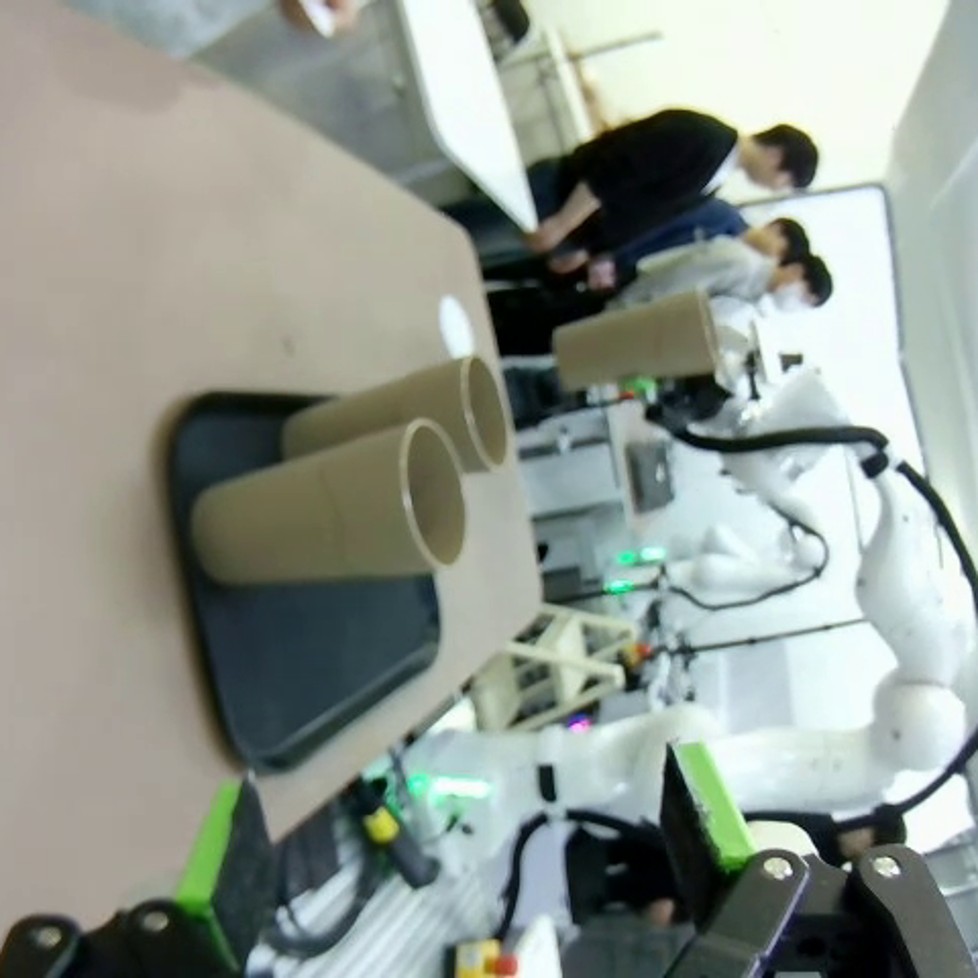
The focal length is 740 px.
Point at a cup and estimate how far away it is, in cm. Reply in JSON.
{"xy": [371, 508], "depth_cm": 38.9}
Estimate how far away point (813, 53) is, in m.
2.915
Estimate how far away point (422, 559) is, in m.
0.394
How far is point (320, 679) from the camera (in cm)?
56.3
